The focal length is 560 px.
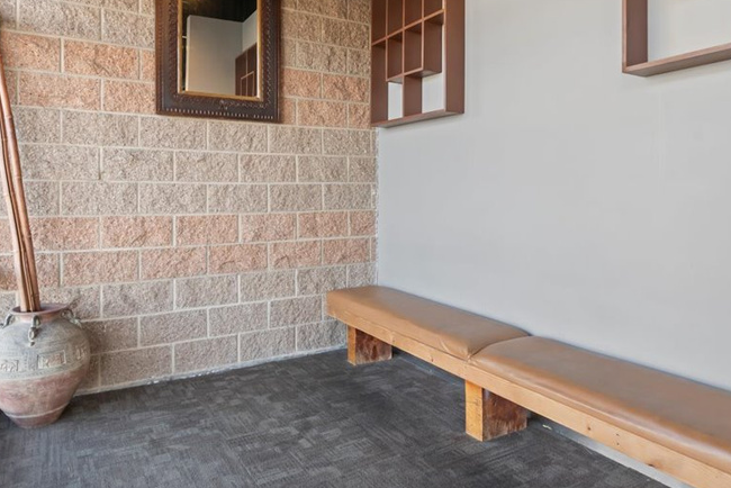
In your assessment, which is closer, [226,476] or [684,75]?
[684,75]

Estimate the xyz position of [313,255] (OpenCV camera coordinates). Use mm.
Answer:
(-355, 72, 3897)

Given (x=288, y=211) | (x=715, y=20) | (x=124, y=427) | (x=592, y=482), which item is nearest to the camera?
(x=715, y=20)

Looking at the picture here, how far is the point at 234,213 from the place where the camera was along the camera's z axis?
3.60 m

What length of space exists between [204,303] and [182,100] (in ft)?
4.09

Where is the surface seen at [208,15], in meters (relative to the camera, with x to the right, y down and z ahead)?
(-0.97, -1.43, 3.42)

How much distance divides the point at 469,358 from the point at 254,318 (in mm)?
1722

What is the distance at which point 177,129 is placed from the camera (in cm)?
338

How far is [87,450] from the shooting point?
8.59 feet

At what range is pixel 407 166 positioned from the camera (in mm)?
3764

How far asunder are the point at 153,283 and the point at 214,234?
0.45m

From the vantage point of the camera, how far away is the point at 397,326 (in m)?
2.99

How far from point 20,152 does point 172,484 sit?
1919 millimetres

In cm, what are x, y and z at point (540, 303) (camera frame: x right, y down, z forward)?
(85, 28, 269)

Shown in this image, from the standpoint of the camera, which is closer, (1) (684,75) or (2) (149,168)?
(1) (684,75)

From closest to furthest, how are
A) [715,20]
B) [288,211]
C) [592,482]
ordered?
[715,20] < [592,482] < [288,211]

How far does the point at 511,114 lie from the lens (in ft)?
9.21

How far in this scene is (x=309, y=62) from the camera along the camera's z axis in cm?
376

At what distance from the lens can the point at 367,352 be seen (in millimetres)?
3741

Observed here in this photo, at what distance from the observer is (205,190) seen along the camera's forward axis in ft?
11.5

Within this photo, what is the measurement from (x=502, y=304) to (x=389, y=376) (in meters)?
0.92

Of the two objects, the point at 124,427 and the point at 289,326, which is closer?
the point at 124,427

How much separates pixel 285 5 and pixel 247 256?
169 centimetres
